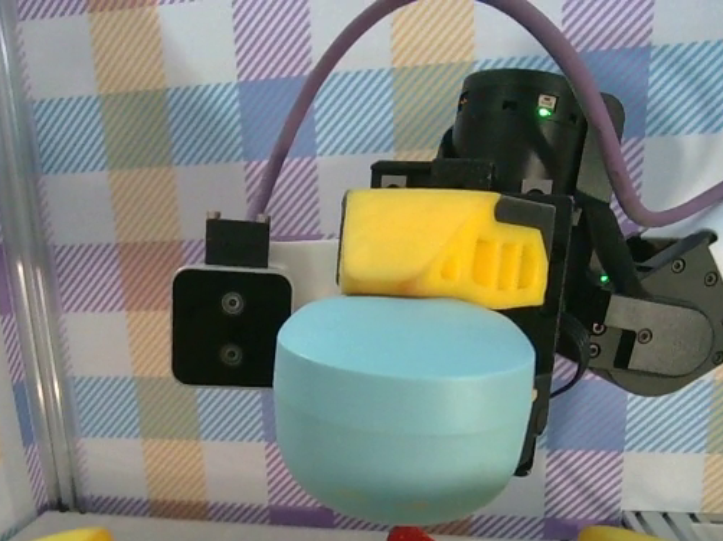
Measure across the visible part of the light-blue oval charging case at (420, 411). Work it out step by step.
Actual span ~ 3.6 cm
Edges: (275, 406), (527, 416)
Span in pixels = sqrt((527 - 275)**2 + (416 - 406)**2) = 252 px
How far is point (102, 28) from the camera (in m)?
0.656
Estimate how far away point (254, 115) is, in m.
0.652
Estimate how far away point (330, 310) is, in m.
0.097
